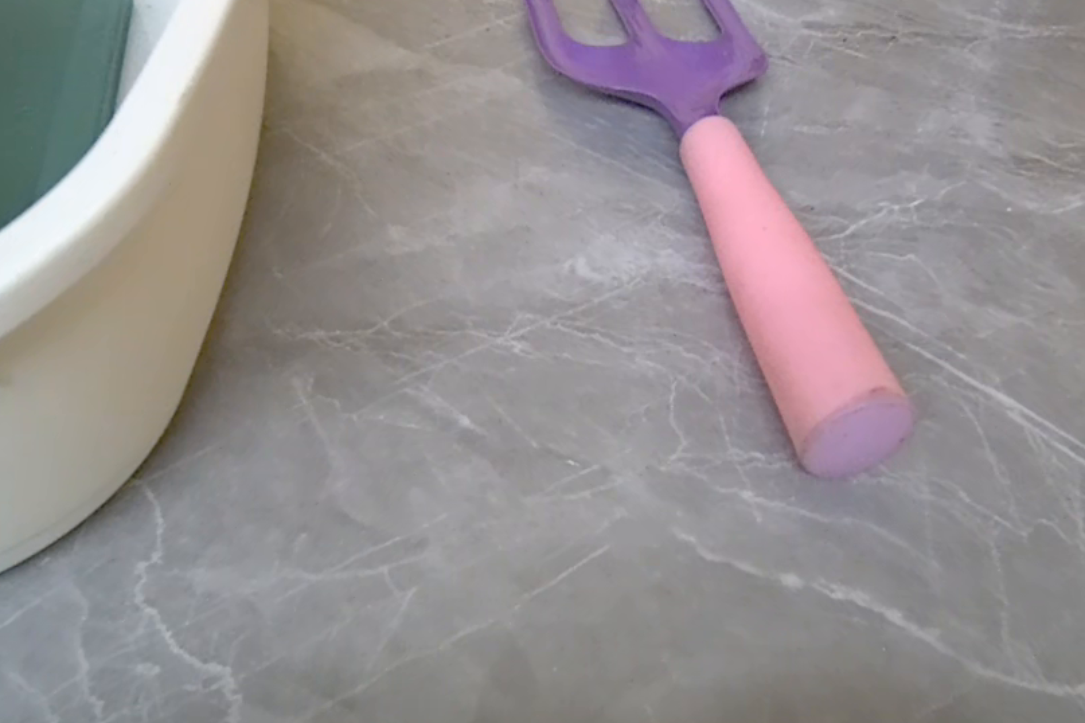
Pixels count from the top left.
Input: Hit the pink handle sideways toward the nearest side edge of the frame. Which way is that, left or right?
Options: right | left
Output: right
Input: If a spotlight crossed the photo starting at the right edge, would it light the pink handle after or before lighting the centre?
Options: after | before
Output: before
